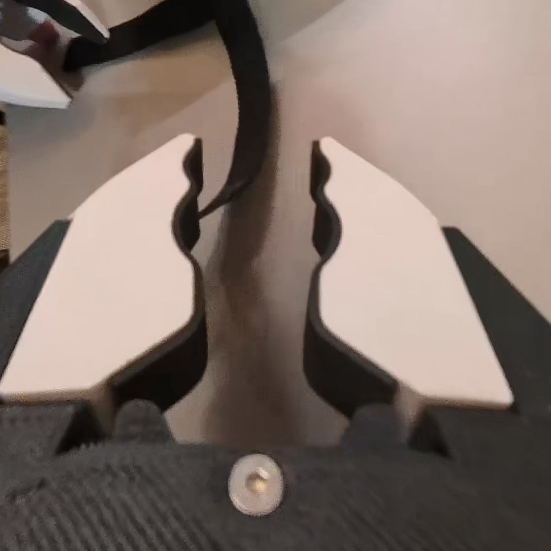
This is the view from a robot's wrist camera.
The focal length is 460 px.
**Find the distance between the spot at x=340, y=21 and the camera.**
~164 mm

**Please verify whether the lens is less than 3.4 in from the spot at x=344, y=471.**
yes

